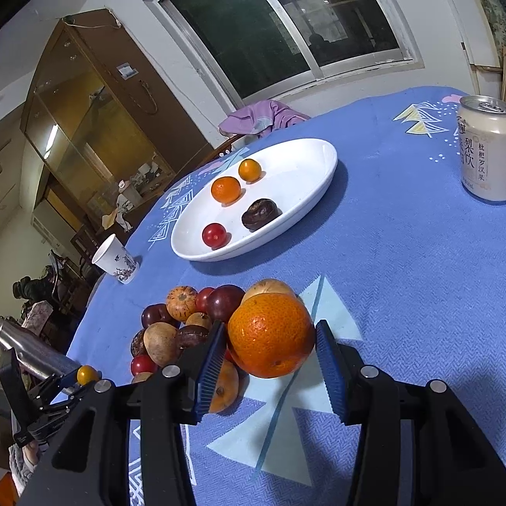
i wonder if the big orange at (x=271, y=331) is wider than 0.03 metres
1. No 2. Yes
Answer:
2. Yes
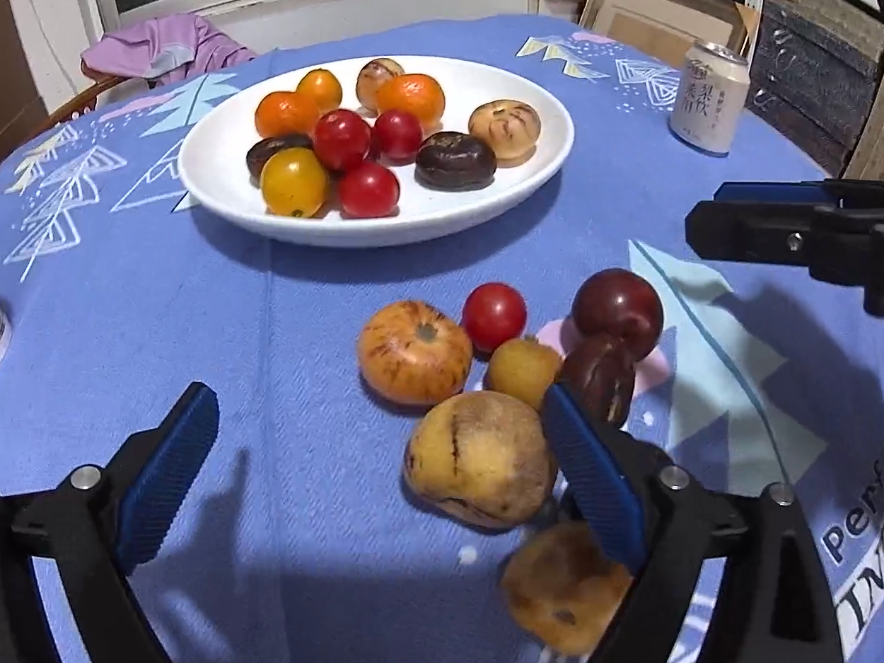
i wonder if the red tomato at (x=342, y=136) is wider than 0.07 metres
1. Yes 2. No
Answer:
2. No
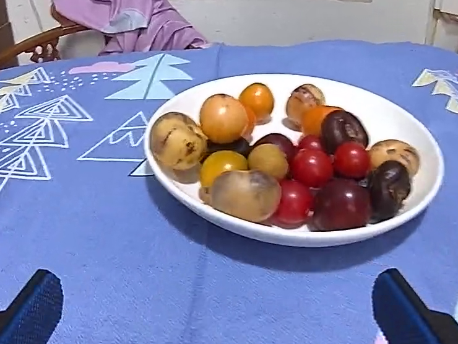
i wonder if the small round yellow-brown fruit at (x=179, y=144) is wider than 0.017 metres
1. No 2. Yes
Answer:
2. Yes
